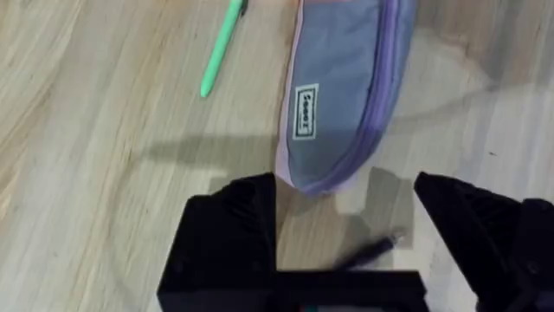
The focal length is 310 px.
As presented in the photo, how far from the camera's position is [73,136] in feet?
0.891

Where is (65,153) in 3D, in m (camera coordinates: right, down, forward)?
(-0.179, -0.005, 0.270)

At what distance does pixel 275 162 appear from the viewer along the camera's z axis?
276mm

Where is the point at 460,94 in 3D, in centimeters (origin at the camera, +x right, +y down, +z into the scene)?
(17.5, -6.0, 29.5)

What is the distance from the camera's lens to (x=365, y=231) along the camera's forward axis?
282 mm

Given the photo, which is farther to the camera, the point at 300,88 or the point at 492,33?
the point at 492,33

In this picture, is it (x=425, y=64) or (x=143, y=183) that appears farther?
(x=425, y=64)

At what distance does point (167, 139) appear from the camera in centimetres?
27.6

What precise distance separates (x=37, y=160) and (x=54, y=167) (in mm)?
16

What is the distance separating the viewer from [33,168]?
268mm

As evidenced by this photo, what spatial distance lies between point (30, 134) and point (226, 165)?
0.553 ft

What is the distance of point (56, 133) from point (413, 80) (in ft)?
1.054

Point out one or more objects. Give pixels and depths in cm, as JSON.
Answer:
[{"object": "dark slim pen", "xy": [376, 251], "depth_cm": 27.4}, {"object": "bag", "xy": [337, 95], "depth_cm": 20.0}]

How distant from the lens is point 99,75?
276mm

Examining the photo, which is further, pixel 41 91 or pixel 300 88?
pixel 41 91

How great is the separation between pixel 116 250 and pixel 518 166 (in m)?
0.370

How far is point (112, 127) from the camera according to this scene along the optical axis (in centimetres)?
27.4

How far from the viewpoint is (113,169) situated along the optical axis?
272mm
